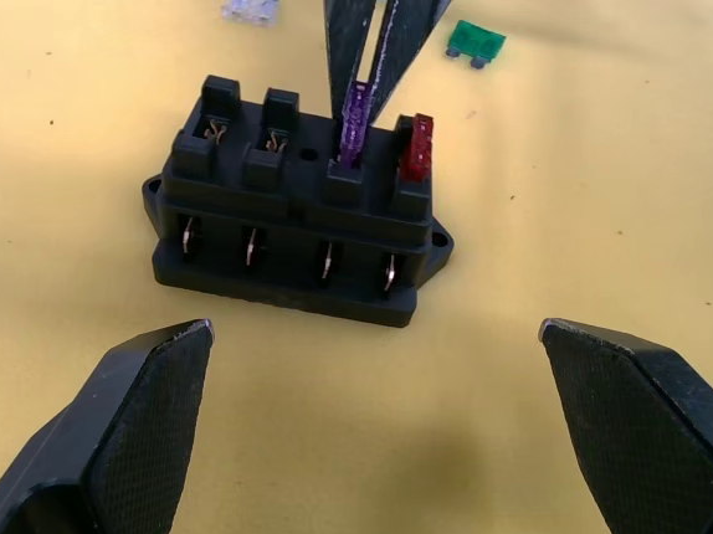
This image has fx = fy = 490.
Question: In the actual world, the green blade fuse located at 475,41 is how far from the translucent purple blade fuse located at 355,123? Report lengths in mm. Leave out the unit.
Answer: 103

